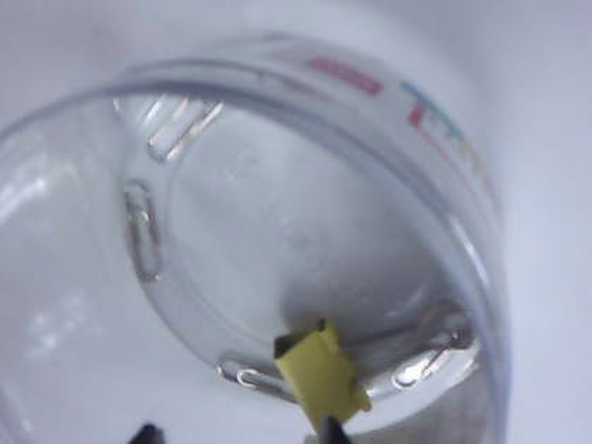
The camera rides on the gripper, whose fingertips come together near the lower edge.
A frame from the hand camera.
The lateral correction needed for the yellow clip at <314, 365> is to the right.
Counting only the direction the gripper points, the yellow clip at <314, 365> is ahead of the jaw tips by 5.1 centimeters.
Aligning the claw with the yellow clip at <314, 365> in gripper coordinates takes 1.1 centimeters right and 3.6 centimeters down.
